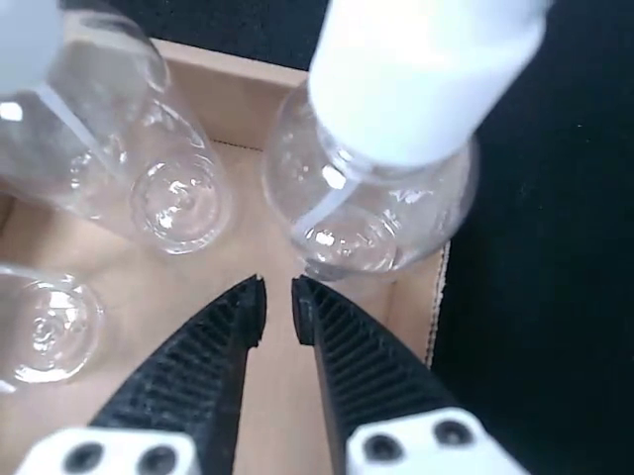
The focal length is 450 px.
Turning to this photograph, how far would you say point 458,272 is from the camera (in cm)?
17.2

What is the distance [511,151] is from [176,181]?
0.134 meters

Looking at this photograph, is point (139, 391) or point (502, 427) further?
point (502, 427)

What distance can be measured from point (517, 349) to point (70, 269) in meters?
0.168

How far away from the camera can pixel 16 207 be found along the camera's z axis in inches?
6.95

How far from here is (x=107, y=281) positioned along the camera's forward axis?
0.167 metres

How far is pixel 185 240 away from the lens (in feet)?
0.547

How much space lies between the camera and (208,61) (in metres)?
0.143

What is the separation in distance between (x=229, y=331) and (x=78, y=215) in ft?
0.331

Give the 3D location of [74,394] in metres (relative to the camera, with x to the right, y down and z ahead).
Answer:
(-0.084, 0.057, 0.159)

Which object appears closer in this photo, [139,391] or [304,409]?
[139,391]

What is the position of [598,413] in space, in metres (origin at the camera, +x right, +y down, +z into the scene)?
(0.103, 0.064, 0.160)

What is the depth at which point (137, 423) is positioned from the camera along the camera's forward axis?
0.084m

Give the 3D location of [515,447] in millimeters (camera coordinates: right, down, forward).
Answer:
(72, 76, 158)

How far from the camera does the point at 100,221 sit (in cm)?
17.2

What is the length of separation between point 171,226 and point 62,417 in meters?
0.076

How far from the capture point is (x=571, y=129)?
0.186 meters

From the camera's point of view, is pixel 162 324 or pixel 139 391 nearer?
pixel 139 391

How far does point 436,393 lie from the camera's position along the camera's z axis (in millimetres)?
91

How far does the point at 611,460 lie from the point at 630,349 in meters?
0.040

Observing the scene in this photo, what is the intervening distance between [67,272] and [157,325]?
0.040m
